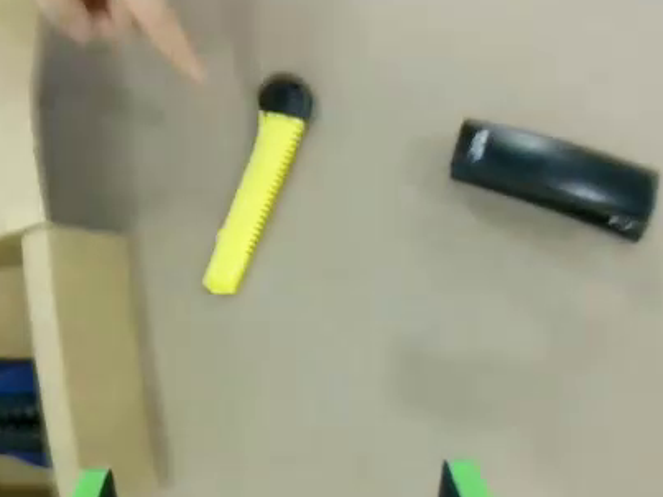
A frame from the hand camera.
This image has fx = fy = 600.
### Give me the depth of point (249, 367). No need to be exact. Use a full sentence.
The camera is separated from point (249, 367) by 371 millimeters.

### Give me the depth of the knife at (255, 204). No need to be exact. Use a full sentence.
The camera is separated from the knife at (255, 204) by 368 millimeters.

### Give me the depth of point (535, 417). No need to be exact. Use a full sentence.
The camera is separated from point (535, 417) by 325 millimeters.

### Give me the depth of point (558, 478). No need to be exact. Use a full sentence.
The camera is separated from point (558, 478) by 317 millimeters.

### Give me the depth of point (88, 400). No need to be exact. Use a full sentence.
The camera is separated from point (88, 400) by 327 millimeters.

